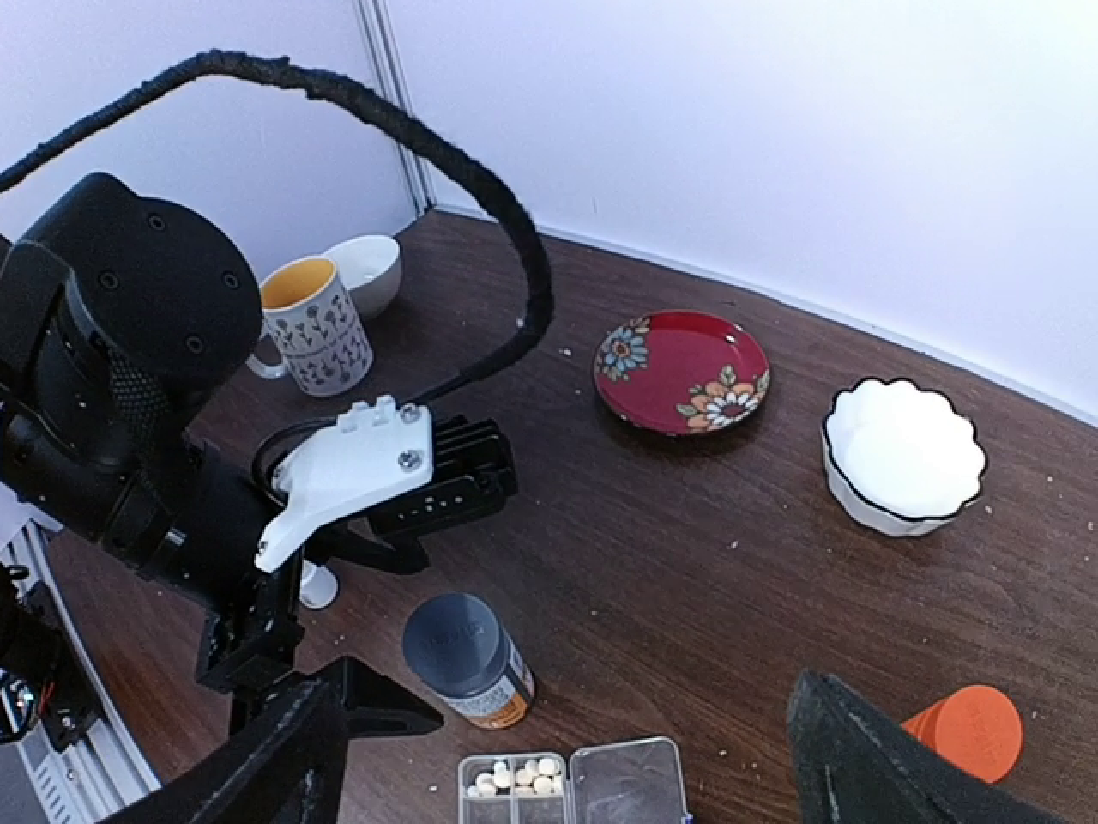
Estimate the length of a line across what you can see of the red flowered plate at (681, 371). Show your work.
Physical span ≈ 15.9 cm
Edges: (592, 374), (771, 374)
Span in pixels = 771 - 592 = 179 px
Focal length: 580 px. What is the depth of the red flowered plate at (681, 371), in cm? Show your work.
Distance = focal length × physical span / span in pixels = 580 × 15.9 / 179 = 51.5 cm
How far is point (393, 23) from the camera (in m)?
0.650
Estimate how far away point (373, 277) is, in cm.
63.7
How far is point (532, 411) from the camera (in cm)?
51.9
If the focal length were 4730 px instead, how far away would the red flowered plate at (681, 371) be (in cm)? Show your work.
Distance = focal length × physical span / span in pixels = 4730 × 15.9 / 179 = 420.2 cm
